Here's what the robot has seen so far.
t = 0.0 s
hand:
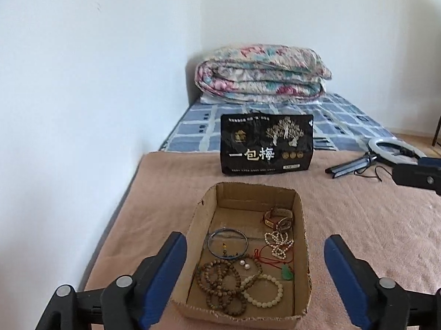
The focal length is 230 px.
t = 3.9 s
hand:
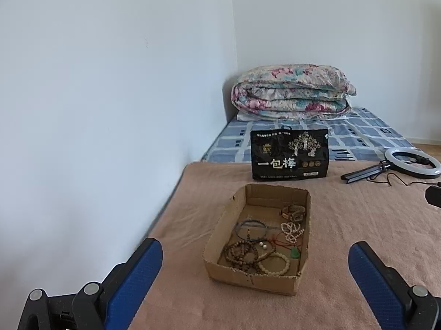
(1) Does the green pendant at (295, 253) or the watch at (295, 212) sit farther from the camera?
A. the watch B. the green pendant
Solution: A
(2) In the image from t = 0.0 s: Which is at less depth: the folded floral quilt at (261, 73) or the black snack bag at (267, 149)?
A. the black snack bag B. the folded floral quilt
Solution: A
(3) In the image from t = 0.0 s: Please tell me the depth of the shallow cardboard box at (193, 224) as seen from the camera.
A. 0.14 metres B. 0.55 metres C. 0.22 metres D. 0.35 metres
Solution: D
